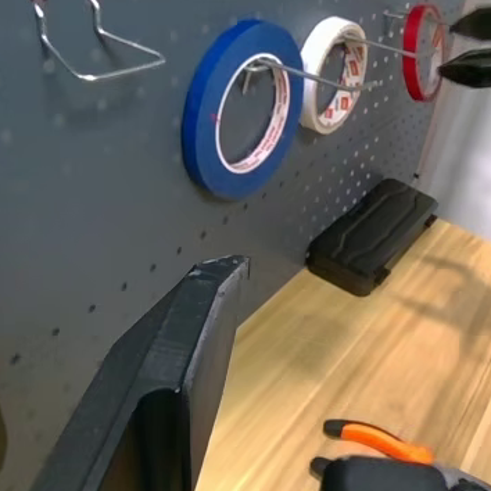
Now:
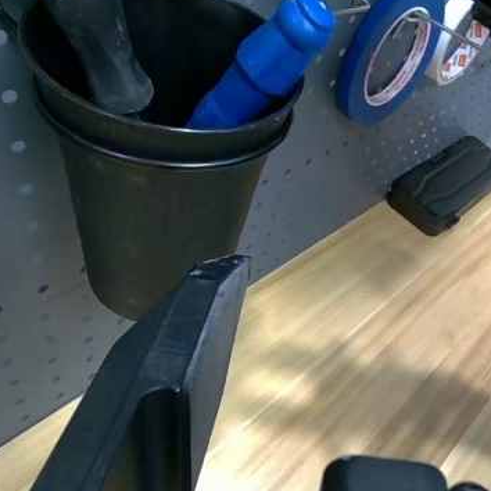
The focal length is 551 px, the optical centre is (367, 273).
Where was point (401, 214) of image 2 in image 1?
[325, 279]
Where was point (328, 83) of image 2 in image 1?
[170, 160]
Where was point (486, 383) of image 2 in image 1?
[450, 456]
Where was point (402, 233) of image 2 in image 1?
[329, 300]
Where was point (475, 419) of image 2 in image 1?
out of view
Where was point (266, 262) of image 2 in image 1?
hidden
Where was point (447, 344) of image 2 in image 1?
[397, 419]
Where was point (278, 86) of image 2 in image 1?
moved
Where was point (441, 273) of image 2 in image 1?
[379, 336]
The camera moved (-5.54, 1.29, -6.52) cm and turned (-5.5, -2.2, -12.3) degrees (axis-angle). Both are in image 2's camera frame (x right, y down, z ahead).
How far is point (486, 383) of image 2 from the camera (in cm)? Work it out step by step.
Match in image 1: (450, 456)
Lens distortion: small
Corrected for the turn = (450, 456) rotated by (5.5, 2.2, 12.3) degrees = (434, 415)
Parallax in x = 434 - 486 = -52 px
Pixels from centre = 434 - 367 = 67 px
Depth = (focal length * move right - pixels from centre * move ahead) / parallax = (551 * (-5.54) - 67 * (-6.52)) / (-52) = (-3052.54 - (-436.84)) / (-52) = -2615.7 / (-52) = 50.3 cm
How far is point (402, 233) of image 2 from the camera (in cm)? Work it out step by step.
Match in image 1: (329, 300)
Lens distortion: small
Corrected for the turn = (329, 300) rotated by (5.5, 2.2, 12.3) degrees = (351, 241)
Parallax in x = 351 - 402 = -51 px
Pixels from centre = 351 - 367 = -16 px
Depth = (focal length * move right - pixels from centre * move ahead) / parallax = (551 * (-5.54) - (-16) * (-6.52)) / (-51) = (-3052.54 - 104.32) / (-51) = -3156.86 / (-51) = 61.9 cm
